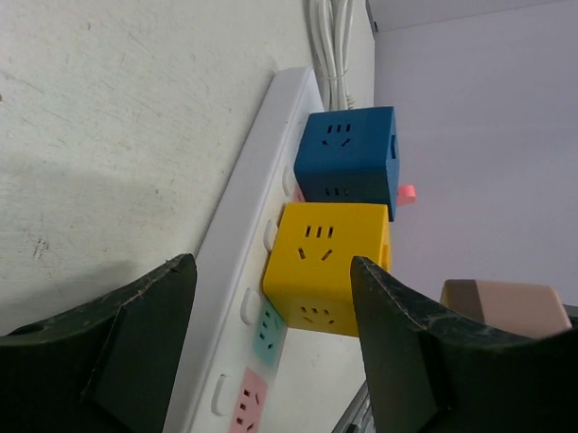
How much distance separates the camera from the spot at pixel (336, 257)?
About 19.8 centimeters.
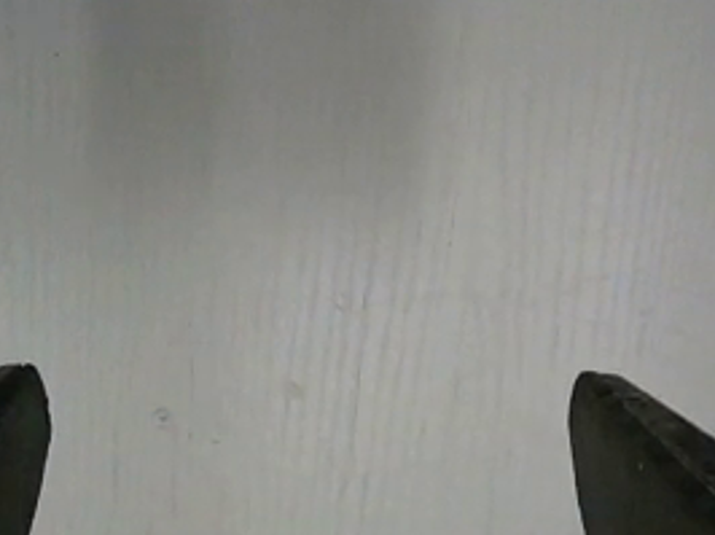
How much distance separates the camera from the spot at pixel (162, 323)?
About 22.9 centimeters.
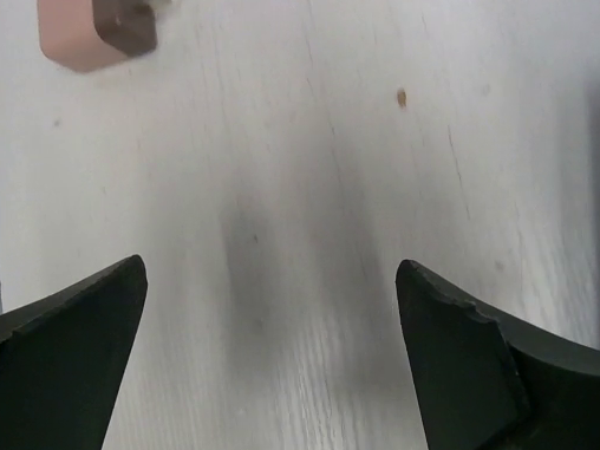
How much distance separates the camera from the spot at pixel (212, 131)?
About 19.8 centimeters.
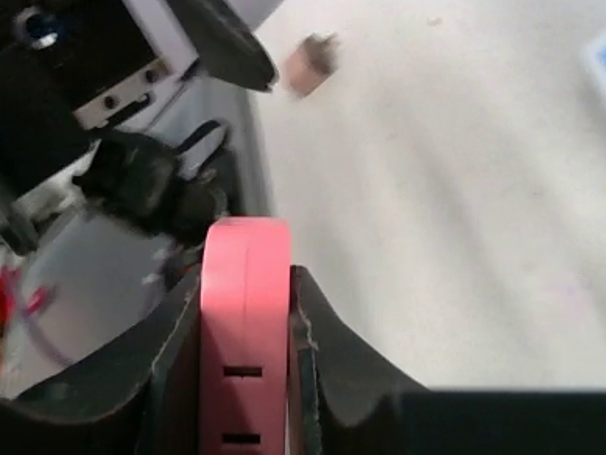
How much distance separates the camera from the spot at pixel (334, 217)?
About 49.3 centimeters.
